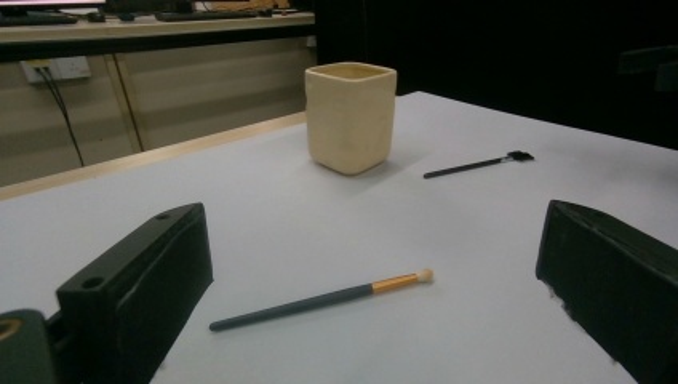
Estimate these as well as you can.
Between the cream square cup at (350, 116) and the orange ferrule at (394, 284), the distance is 18cm.
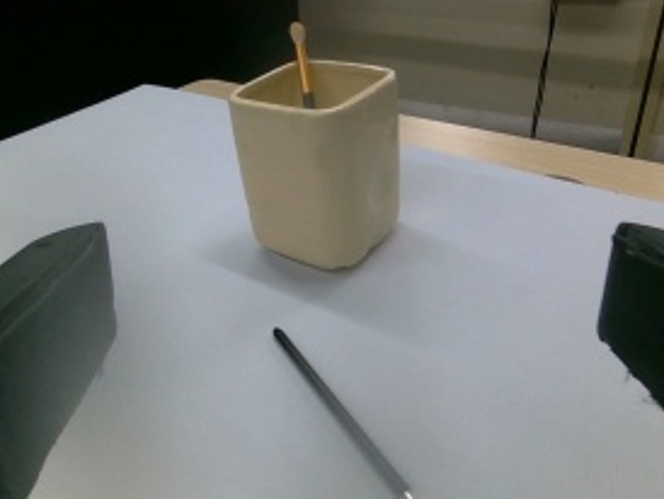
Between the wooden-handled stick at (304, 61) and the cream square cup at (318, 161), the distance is 9cm.
